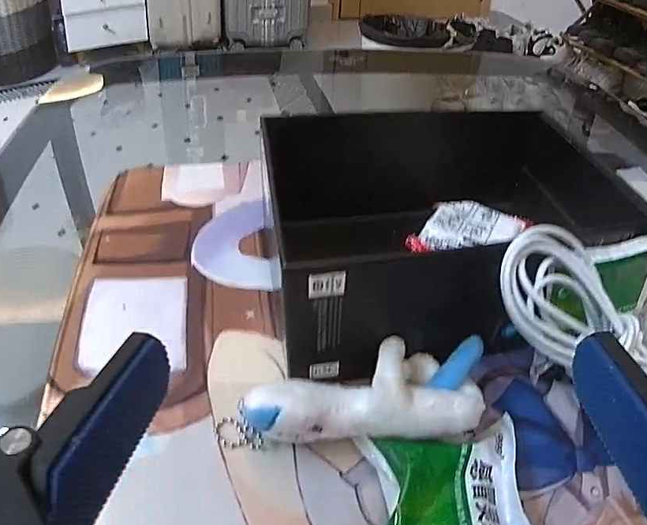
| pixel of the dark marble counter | No dark marble counter in view. |
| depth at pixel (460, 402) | 7 inches. |
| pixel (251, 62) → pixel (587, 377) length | 21 inches. |
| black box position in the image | (368, 303) |
